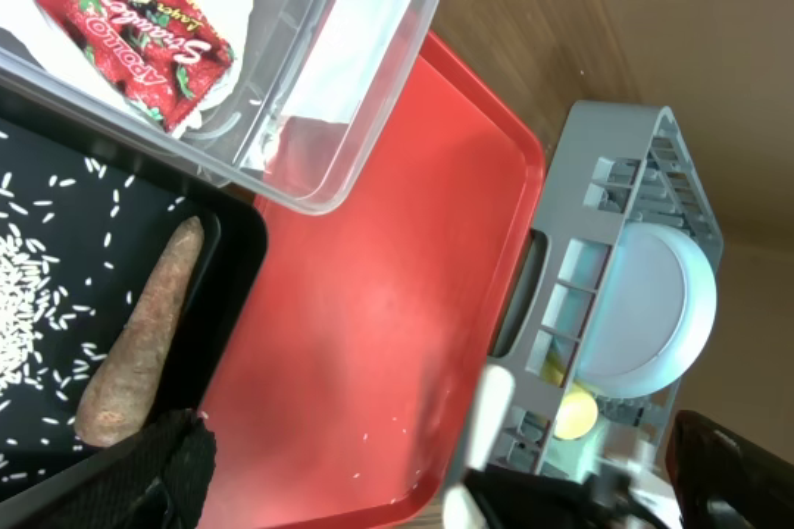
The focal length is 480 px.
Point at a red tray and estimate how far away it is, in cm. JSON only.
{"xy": [337, 406], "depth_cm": 38.4}
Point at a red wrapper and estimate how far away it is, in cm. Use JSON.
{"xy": [150, 43], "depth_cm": 21.5}
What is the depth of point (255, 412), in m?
0.33
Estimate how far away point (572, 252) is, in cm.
50.1
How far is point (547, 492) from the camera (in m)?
0.32
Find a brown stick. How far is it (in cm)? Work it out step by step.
Position in the image: (118, 398)
Edge pixels: (95, 444), (202, 231)
Size in pixels = √((202 - 95)² + (444 - 231)²) = 238 px
Real size ≈ 11.9 cm
Distance from the camera = focal length × real size / size in pixels = 480 × 11.9 / 238 = 24.0 cm
